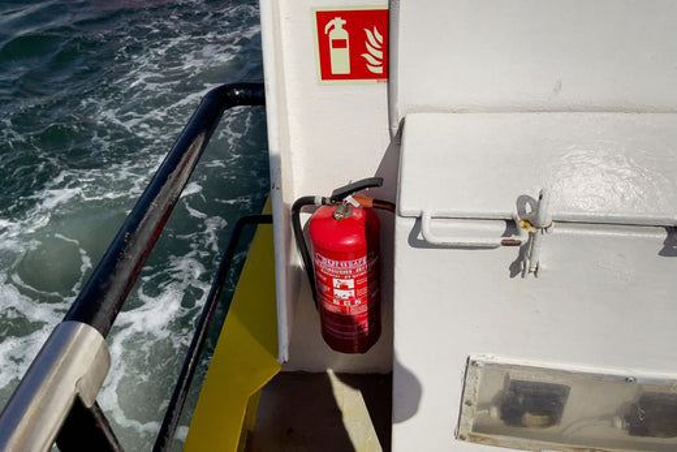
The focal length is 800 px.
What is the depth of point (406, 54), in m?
1.973
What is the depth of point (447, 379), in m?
2.014
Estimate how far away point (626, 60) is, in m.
1.890
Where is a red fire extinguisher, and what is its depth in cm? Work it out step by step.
Position in the image: (344, 265)
Edges: (339, 189), (350, 352)
Size in the image = √((350 − 339)² + (352 − 189)²) = 163 px
Physical size ≈ 44.1 cm
Depth = focal length × physical size ÷ size in the image = 800 × 44.1 ÷ 163 = 216.4 cm
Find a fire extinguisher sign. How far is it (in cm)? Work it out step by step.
Position in the image: (352, 44)
Edges: (344, 8), (358, 82)
Size in the image = √((358 − 344)² + (82 − 8)²) = 75 px
Physical size ≈ 19.0 cm
Depth = focal length × physical size ÷ size in the image = 800 × 19.0 ÷ 75 = 202.7 cm
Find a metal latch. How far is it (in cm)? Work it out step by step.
Position in the image: (521, 219)
Edges: (421, 231), (548, 231)
Size in the image = 548 − 421 = 127 px
Physical size ≈ 27.2 cm
Depth = focal length × physical size ÷ size in the image = 800 × 27.2 ÷ 127 = 171.3 cm
